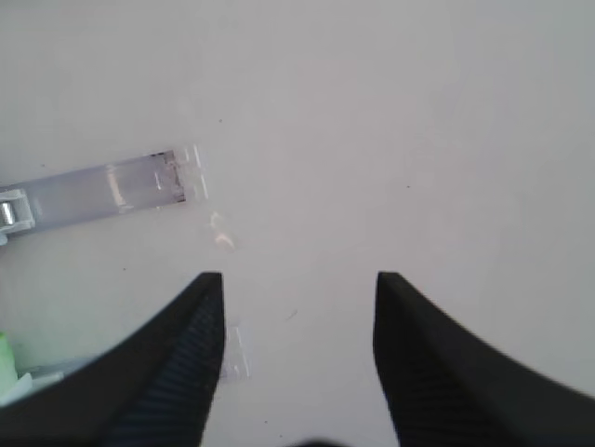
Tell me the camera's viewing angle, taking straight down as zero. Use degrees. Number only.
10
